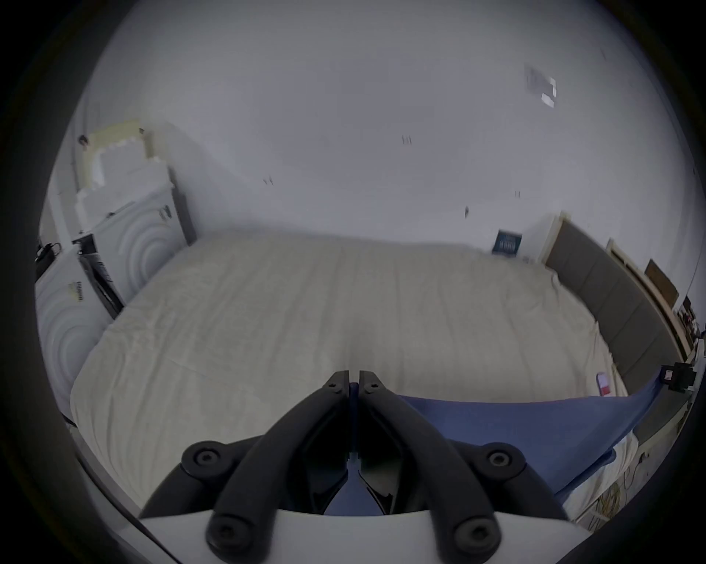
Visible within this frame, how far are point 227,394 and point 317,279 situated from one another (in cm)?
44.9

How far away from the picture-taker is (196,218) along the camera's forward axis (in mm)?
1027

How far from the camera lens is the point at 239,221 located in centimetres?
102.7

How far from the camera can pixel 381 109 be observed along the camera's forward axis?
655mm

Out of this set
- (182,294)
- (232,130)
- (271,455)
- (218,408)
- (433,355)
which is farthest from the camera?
(232,130)

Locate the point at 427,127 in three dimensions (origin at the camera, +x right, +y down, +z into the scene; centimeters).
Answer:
(30.9, -64.9, 68.0)

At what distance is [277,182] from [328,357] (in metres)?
0.843

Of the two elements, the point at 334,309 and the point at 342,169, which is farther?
the point at 342,169

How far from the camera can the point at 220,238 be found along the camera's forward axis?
0.932 meters

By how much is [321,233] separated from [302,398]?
818mm

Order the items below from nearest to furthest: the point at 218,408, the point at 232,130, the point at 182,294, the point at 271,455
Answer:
1. the point at 271,455
2. the point at 218,408
3. the point at 182,294
4. the point at 232,130

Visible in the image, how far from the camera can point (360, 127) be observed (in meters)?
0.712

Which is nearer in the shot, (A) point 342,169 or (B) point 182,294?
(B) point 182,294

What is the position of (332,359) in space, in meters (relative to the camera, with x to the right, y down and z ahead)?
(-0.049, 0.177, 0.457)

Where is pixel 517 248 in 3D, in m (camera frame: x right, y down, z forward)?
(0.935, -0.198, 0.942)

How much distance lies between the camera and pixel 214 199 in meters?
0.953

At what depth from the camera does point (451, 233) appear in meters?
0.960

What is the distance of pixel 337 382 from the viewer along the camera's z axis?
9.6cm

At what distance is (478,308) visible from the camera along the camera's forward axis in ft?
1.969

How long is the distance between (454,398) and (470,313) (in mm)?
293

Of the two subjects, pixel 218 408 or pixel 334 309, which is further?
pixel 334 309

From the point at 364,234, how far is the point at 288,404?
0.833 metres

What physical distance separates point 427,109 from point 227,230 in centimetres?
116.7
